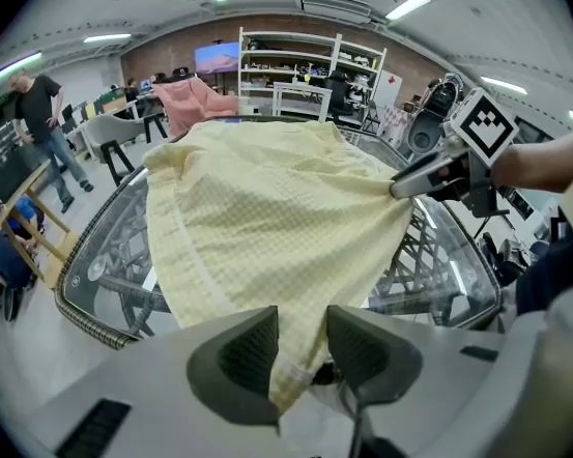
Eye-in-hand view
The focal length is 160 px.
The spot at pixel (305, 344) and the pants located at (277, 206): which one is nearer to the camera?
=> From the camera's viewpoint, the closer of the spot at pixel (305, 344) and the pants located at (277, 206) is the spot at pixel (305, 344).
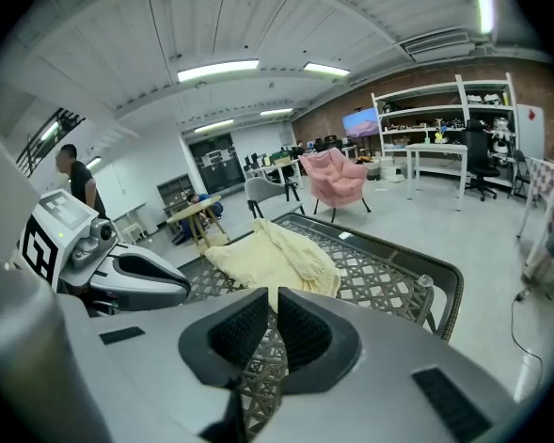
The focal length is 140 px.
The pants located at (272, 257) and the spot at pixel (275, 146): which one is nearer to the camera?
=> From the camera's viewpoint, the closer of the pants located at (272, 257) and the spot at pixel (275, 146) is the pants located at (272, 257).
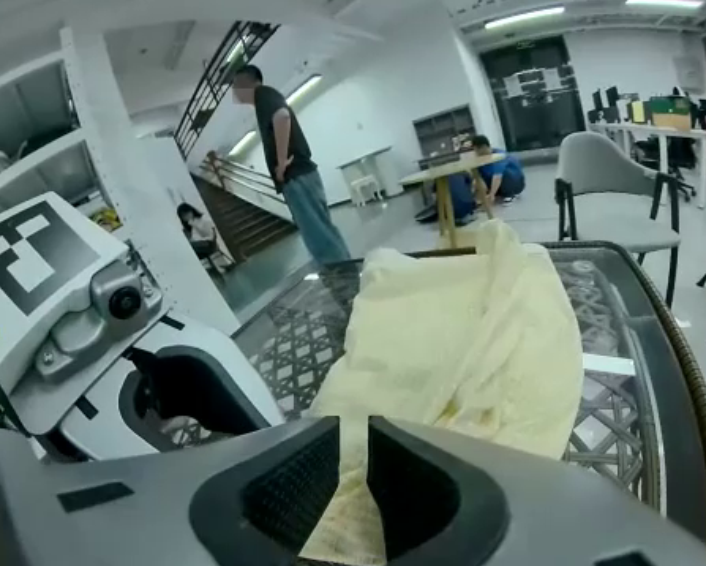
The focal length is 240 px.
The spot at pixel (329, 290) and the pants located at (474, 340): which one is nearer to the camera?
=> From the camera's viewpoint, the closer of the spot at pixel (329, 290) and the pants located at (474, 340) is the pants located at (474, 340).
